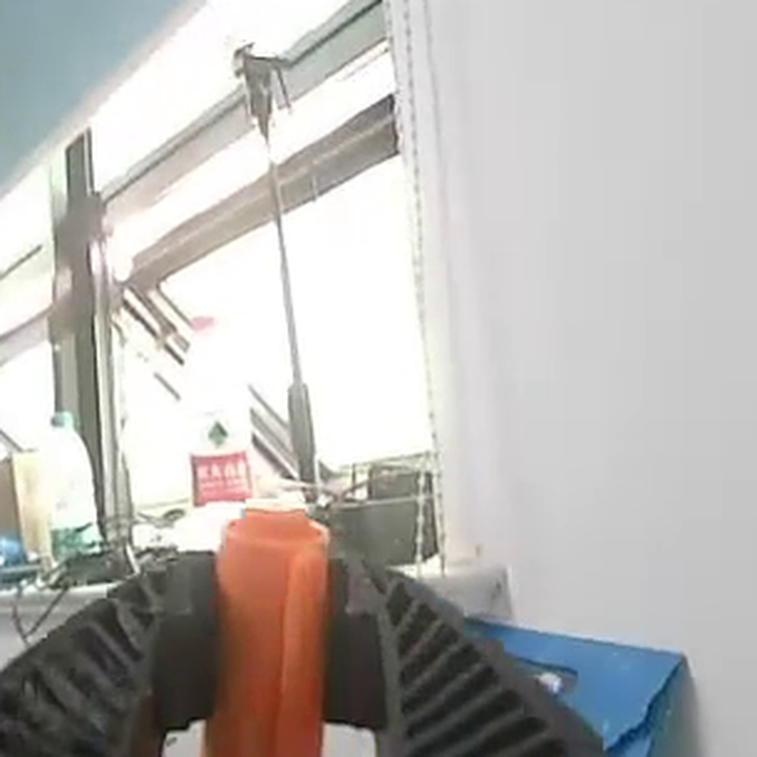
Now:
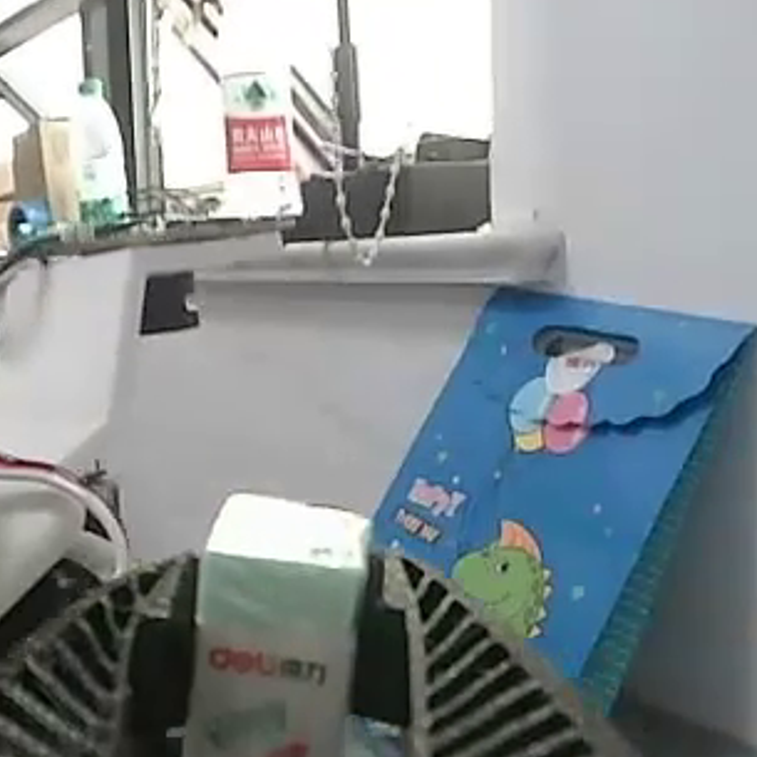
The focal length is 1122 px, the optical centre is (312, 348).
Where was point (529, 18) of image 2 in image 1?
[457, 378]
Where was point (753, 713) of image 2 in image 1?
out of view
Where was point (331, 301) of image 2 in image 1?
hidden
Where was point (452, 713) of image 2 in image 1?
on the gripper
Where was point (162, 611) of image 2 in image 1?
on the gripper
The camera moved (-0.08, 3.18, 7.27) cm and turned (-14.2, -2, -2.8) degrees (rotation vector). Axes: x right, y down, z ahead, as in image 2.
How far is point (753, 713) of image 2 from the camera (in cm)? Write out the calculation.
Same point in image 1: out of view, so can't triangulate
Estimated depth ≈ 54.9 cm
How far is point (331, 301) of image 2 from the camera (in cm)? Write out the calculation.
Same point in image 1: hidden, so can't triangulate
Estimated depth ≈ 84.3 cm
